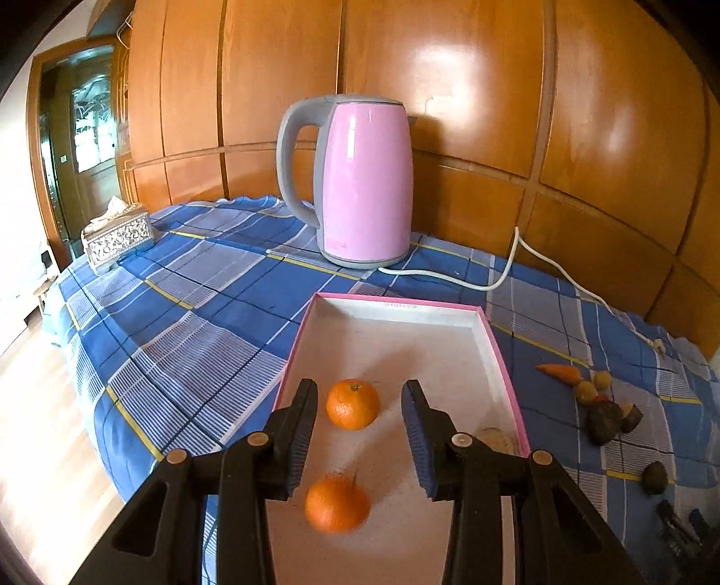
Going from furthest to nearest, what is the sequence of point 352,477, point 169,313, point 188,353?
point 169,313 → point 188,353 → point 352,477

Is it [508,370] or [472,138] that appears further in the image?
[472,138]

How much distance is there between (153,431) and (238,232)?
1.370ft

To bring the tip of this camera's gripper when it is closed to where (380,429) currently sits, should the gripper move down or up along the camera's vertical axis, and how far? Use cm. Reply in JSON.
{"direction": "down", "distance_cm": 5.6}

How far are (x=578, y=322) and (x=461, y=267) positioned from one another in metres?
0.214

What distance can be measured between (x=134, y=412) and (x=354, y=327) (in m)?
0.248

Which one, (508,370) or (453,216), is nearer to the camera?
(508,370)

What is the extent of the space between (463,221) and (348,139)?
0.920 ft

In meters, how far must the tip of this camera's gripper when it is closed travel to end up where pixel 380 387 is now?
0.110

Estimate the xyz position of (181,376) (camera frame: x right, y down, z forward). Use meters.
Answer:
(-0.174, 0.062, 0.227)

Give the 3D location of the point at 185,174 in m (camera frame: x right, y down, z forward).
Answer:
(-0.577, -0.466, 0.708)

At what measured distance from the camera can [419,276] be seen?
380 millimetres

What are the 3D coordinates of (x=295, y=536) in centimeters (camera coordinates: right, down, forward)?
(-4.0, 14.5, 13.3)

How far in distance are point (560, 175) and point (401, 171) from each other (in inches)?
11.54

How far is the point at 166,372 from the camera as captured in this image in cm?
22.9

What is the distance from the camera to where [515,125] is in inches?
12.85

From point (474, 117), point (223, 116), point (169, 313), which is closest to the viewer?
point (169, 313)

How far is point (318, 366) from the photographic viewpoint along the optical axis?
249mm

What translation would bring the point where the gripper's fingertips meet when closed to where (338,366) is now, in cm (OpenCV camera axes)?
(-1.7, 1.4, 12.0)

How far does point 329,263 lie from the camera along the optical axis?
15.90 inches

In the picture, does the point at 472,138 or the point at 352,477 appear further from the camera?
the point at 472,138

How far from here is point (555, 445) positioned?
7.39 inches

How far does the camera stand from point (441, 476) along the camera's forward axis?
0.063 m

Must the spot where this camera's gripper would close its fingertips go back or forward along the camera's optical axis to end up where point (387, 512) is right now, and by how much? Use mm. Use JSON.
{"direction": "forward", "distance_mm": 20}

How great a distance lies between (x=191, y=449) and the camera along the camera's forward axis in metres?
0.173

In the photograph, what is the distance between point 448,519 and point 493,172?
49.8cm

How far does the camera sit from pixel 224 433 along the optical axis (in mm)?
189
